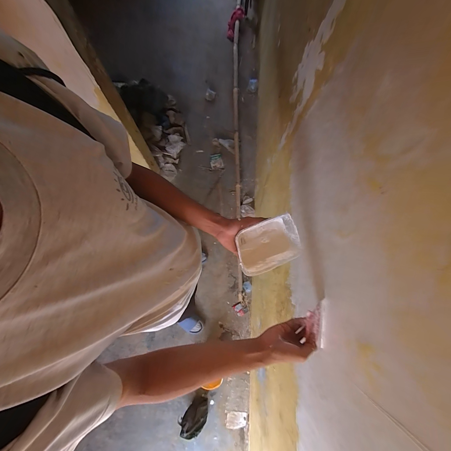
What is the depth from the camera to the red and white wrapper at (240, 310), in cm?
147.5
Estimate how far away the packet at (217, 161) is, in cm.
168.8
